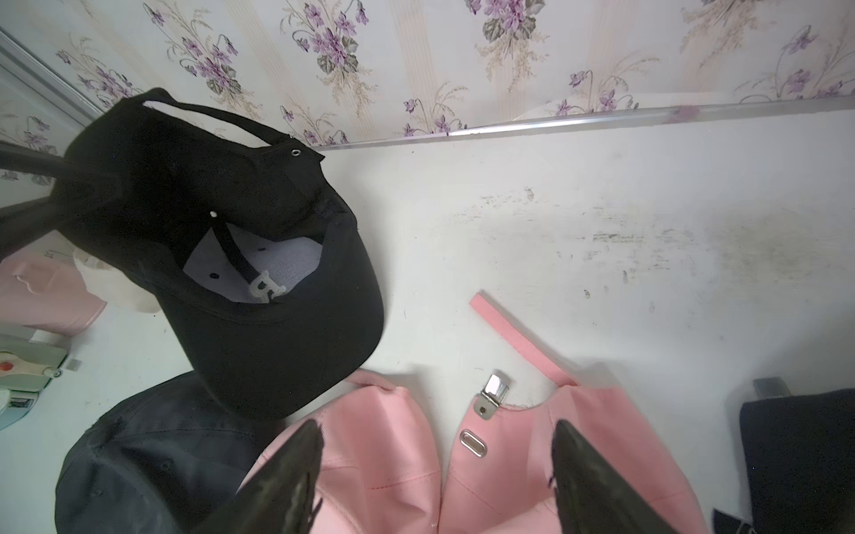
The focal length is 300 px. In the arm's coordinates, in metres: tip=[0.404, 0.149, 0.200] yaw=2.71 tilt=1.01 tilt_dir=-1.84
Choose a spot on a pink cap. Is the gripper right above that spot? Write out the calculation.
Pink cap: at (509, 484)
Spot straight below the gripper: (486, 445)
Offset right in the image ≈ 0.014 m
Offset up in the image ≈ -0.024 m
Image right, in the arm's axes = (cos(yaw), sin(yaw)) = (cos(2.71), sin(2.71)) = (-0.908, 0.418)
Image up, in the arm's axes = (-sin(yaw), cos(yaw)) = (-0.418, -0.908)
Move = offset right · image right + offset up · image up = 0.014 · (-0.908, 0.418) + (-0.024) · (-0.418, -0.908) = (-0.003, 0.028) m
Target = tip + move = (0.404, 0.149) + (-0.003, 0.028) = (0.401, 0.177) m
Distance to move = √((-0.003)² + 0.028²) = 0.028 m
Lined up (within 0.02 m)? 0.028 ≥ 0.02, so no
